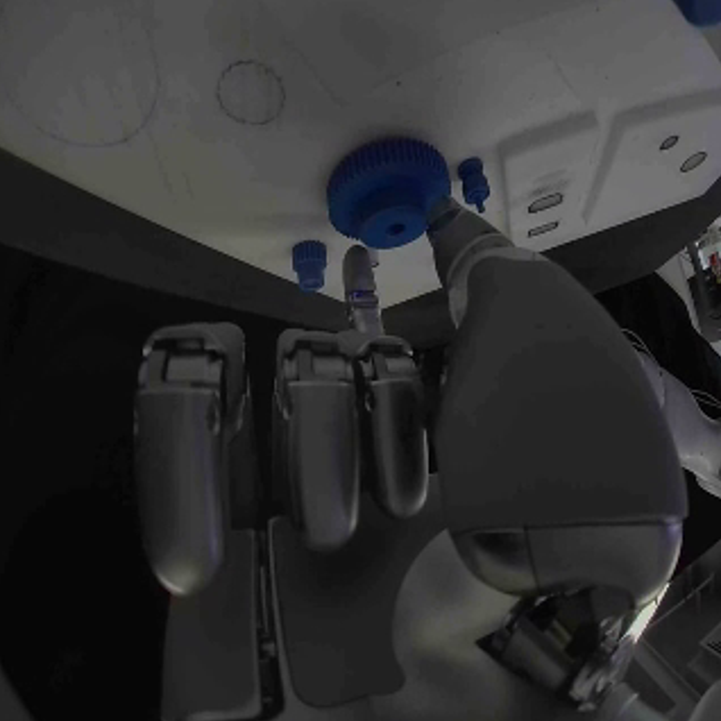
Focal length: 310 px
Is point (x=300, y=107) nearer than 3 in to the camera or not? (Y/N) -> N
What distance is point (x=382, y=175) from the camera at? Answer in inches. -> 4.6
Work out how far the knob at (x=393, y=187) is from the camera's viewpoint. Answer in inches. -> 4.8
